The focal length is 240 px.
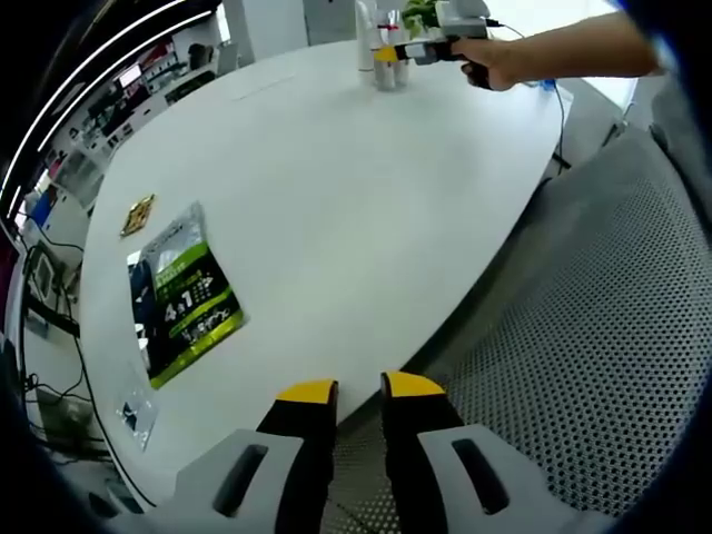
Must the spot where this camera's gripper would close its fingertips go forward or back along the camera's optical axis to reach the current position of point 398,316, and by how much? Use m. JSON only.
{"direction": "forward", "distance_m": 0.022}

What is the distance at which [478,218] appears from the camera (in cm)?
18.2

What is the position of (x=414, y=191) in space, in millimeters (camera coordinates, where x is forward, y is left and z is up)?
(198, -48, 66)

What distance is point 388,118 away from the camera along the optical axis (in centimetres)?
27.0

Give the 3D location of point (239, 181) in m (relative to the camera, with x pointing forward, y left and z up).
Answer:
(0.218, 0.129, 0.091)

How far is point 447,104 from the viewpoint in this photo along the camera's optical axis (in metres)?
0.306

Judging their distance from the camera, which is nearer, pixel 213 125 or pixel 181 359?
pixel 181 359

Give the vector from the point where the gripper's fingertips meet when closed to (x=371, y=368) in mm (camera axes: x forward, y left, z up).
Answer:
(7, -9, -10)

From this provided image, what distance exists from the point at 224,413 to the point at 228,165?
0.263 meters

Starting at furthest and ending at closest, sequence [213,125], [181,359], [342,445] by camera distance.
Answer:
[213,125]
[181,359]
[342,445]

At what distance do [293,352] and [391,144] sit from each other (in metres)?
0.228

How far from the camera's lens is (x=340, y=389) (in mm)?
125

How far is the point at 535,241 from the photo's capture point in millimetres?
176

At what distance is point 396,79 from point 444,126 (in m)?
0.186

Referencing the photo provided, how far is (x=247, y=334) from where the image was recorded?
14.2 cm

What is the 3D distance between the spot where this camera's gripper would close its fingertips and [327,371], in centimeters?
2.2

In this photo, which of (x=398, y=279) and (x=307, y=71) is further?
(x=307, y=71)

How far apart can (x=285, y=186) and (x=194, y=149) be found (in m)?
0.239

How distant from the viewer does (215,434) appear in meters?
0.107

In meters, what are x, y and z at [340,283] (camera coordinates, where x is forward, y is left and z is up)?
(0.159, 0.013, -0.011)

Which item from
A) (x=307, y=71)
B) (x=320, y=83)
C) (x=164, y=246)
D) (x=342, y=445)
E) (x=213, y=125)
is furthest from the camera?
(x=307, y=71)

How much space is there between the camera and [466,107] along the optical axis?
304mm

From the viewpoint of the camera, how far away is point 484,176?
211 millimetres

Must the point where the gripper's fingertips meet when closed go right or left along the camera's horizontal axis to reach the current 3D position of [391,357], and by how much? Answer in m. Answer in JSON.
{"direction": "right", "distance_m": 0.021}

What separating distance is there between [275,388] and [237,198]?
17.8 cm

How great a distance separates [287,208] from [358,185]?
0.066m

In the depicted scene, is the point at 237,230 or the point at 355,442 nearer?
the point at 355,442
